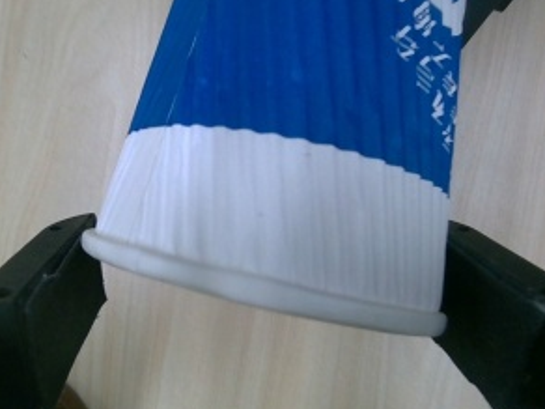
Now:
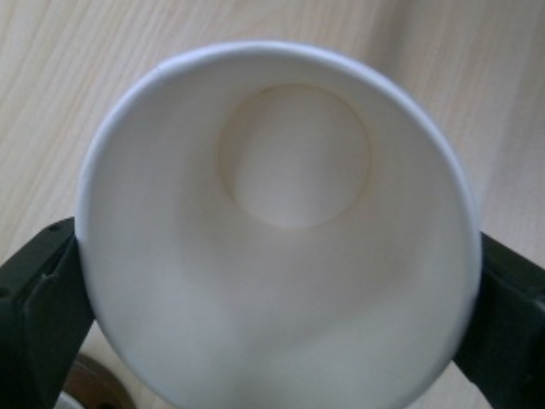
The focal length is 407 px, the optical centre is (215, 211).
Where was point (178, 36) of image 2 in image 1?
[28, 19]
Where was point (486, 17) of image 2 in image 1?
out of view
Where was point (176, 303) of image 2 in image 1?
hidden
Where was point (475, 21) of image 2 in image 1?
out of view
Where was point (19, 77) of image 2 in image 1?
out of view
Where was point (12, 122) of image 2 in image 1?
out of view
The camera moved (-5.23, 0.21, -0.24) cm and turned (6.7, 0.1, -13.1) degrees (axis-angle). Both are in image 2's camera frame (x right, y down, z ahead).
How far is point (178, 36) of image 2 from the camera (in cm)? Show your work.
In image 1: (28, 19)
Lens distortion: small
Corrected for the turn = (28, 19) rotated by (-6.7, -0.1, 13.1) degrees = (77, 39)
Disparity in x = 77 - 178 = -101 px
Pixels from centre = 77 - 215 = -138 px
Depth = (focal length * move right - pixels from centre * move ahead) / disparity = (407 * (-5.23) - (-138) * (-0.24)) / (-101) = (-2128.61 - 33.12) / (-101) = -2161.73 / (-101) = 21.4 cm
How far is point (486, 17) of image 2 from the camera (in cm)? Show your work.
In image 1: out of view, so can't triangulate
Estimated depth: about 21.2 cm
